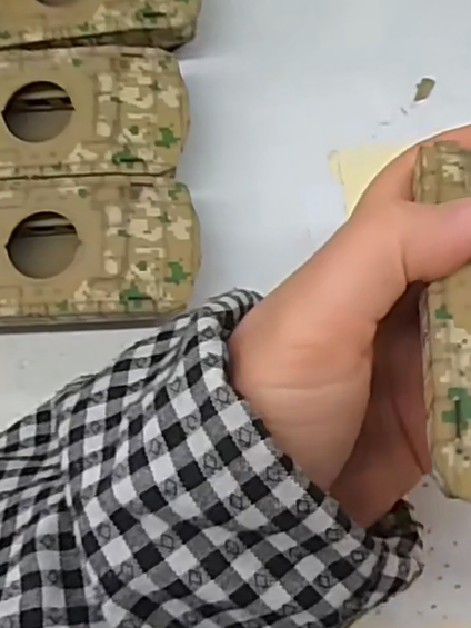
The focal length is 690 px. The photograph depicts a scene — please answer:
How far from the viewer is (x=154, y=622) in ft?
0.497

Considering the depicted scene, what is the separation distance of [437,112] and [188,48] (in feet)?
0.332

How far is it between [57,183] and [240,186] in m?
0.064

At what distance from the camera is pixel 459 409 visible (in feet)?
0.444

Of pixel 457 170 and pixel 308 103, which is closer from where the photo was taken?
pixel 457 170

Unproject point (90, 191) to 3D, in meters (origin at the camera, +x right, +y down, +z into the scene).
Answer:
(-0.049, -0.041, 0.260)

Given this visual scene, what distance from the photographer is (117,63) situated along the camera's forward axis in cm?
27.2

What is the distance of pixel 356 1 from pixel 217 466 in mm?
226

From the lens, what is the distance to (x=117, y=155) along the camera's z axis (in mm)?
263

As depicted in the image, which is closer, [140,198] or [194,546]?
[194,546]

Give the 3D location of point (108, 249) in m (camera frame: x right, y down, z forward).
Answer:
(-0.042, -0.021, 0.251)

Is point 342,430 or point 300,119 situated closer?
point 342,430

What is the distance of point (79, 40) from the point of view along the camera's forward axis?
0.919 feet

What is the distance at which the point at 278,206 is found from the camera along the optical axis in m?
0.266

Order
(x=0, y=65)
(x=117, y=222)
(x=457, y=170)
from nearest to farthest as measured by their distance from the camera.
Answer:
(x=457, y=170), (x=117, y=222), (x=0, y=65)

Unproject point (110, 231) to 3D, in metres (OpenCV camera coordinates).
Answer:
(-0.041, -0.027, 0.252)

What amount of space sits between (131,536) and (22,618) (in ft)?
0.107

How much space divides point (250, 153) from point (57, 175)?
7.0 centimetres

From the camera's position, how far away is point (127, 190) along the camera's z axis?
0.844 ft

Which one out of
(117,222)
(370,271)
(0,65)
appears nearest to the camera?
(370,271)

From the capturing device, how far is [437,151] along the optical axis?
0.580ft

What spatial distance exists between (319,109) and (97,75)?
83mm

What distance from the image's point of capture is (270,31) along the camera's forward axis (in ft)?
0.969
